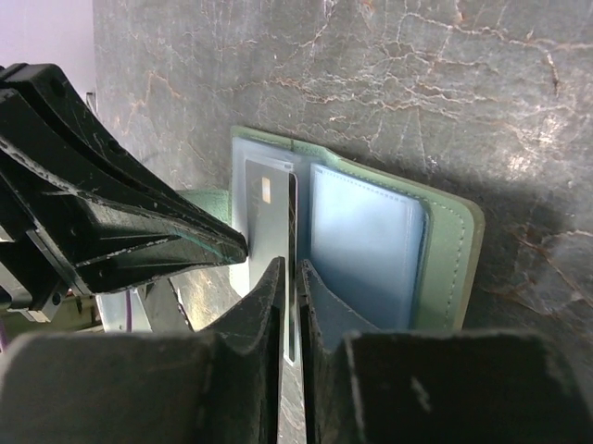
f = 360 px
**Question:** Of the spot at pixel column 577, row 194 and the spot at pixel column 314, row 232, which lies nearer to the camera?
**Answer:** Closer: the spot at pixel column 577, row 194

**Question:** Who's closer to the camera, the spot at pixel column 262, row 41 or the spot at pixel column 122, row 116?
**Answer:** The spot at pixel column 262, row 41 is closest.

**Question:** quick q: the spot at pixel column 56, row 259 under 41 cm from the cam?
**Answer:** yes

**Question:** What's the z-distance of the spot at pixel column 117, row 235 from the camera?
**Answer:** Depth: 17.7 cm.

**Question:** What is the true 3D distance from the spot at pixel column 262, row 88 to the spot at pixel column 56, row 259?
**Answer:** Roughly 12.7 cm in a straight line.

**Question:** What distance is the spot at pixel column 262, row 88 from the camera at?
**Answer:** The camera is 18.3 cm from the spot at pixel column 262, row 88.

